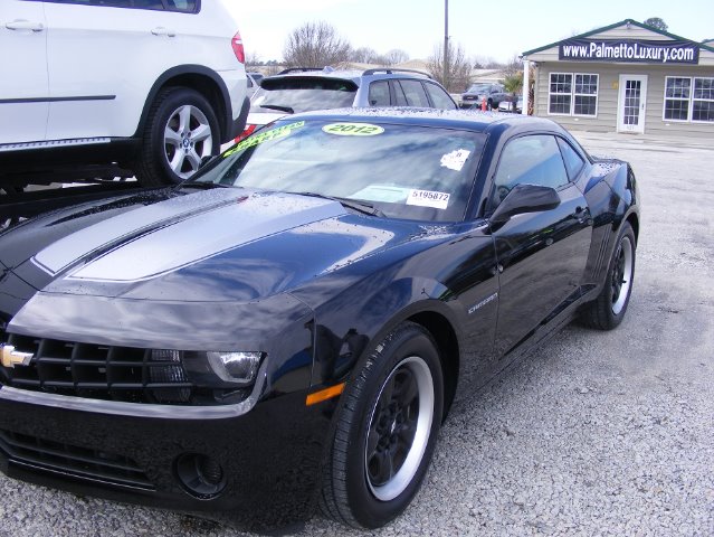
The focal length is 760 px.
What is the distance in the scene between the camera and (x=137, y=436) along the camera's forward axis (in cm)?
225

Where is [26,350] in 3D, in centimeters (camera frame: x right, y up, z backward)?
(-103, -26, -238)

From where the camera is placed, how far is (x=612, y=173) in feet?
16.9

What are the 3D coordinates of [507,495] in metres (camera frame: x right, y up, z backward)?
(0.60, -0.91, -3.05)

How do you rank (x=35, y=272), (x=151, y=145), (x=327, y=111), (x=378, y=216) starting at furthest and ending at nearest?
(x=151, y=145)
(x=327, y=111)
(x=378, y=216)
(x=35, y=272)

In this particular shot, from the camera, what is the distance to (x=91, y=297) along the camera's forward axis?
8.06 feet

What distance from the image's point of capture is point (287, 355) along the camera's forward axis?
7.48 ft

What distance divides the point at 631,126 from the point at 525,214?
2771 centimetres

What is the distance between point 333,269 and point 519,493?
1.23 m

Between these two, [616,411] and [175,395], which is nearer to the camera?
[175,395]

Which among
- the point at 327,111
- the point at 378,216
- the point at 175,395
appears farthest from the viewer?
the point at 327,111

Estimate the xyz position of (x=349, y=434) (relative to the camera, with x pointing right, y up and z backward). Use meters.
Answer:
(-0.03, -0.53, -2.44)

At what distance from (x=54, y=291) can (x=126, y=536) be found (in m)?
0.90

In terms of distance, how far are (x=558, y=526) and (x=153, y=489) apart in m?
1.50

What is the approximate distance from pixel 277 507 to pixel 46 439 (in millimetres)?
753

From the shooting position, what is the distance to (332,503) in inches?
98.8

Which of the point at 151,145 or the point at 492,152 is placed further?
the point at 151,145

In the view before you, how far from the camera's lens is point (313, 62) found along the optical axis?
45688 millimetres

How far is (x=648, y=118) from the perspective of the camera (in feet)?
95.0

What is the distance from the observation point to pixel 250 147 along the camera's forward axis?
421 centimetres

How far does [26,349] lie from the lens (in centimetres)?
238

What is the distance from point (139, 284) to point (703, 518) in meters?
2.27

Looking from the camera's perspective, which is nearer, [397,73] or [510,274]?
[510,274]
